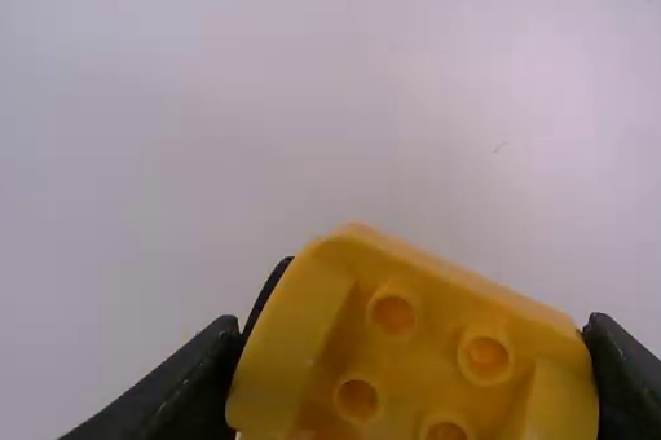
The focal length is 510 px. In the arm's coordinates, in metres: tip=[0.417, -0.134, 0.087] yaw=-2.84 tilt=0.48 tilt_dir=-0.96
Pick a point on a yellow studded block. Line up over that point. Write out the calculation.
Yellow studded block: pixel (414, 364)
Going straight down, the gripper lands at: (401, 346)
Gap right in the picture ≈ 0.004 m
Gap up in the picture ≈ 0.001 m
Picture right, in the arm's axes = (cos(yaw), sin(yaw)) = (cos(-2.84), sin(-2.84)) = (-0.955, -0.297)
Picture up, in the arm's axes = (-sin(yaw), cos(yaw)) = (0.297, -0.955)
Move = gap right * picture right + gap up * picture up = 0.004 * (-0.955, -0.297) + 0.001 * (0.297, -0.955) = (-0.004, -0.002) m
Target = tip + move = (0.417, -0.134) + (-0.004, -0.002) = (0.413, -0.136) m
Distance to move = sqrt((-0.004)^2 + (-0.002)^2) = 0.004 m
Already lined up (within 0.02 m)? 0.004 < 0.02, so yes
